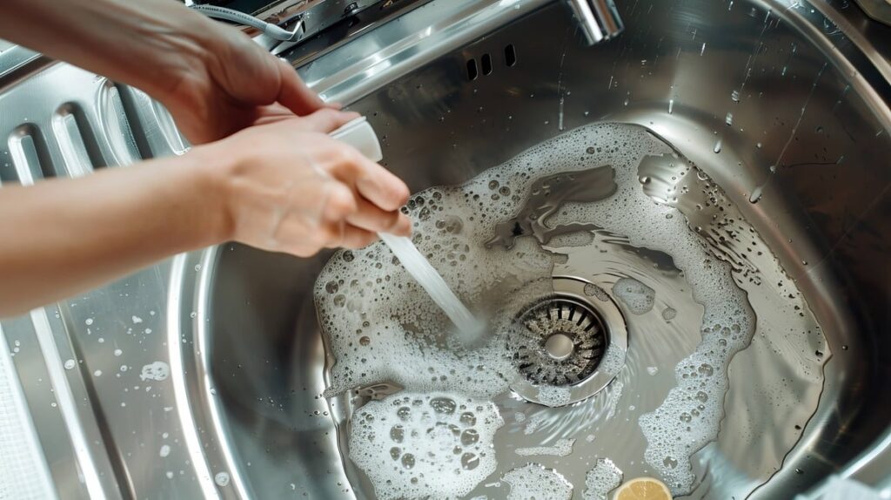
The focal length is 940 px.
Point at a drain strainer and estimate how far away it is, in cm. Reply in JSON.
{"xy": [567, 344], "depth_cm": 77.5}
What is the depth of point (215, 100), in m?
0.62
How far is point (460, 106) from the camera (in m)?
0.79
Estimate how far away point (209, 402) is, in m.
0.63
